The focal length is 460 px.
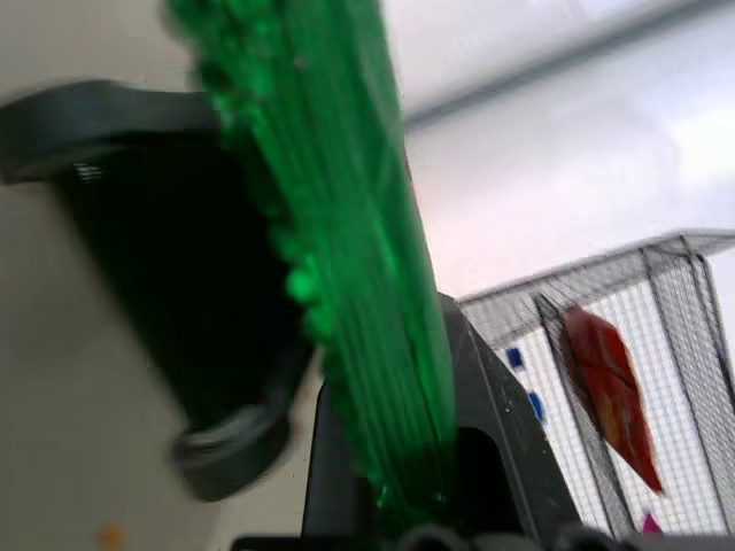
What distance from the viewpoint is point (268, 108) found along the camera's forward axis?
0.063 m

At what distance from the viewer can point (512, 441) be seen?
0.201ft

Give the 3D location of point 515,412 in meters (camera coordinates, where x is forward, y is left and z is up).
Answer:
(0.066, -0.022, -0.020)

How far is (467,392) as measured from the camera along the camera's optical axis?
0.068 m

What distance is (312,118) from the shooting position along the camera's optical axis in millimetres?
64

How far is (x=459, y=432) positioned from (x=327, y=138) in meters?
0.046

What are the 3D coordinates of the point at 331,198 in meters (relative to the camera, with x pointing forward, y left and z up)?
(0.067, 0.005, 0.012)

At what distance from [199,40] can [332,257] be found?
0.035 m

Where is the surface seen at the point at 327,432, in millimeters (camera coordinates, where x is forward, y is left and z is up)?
(69, 6, -24)

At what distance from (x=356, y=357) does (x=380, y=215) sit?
22mm

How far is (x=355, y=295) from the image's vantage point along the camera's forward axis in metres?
0.069

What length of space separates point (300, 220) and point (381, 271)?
0.048 ft

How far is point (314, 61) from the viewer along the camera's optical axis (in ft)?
0.203

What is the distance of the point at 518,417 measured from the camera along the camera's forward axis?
0.066 metres

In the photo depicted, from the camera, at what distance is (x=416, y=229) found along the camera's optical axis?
7.5cm

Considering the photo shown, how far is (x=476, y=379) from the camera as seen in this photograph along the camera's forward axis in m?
0.071

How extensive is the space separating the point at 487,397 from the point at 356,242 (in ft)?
0.099

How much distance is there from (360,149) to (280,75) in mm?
15
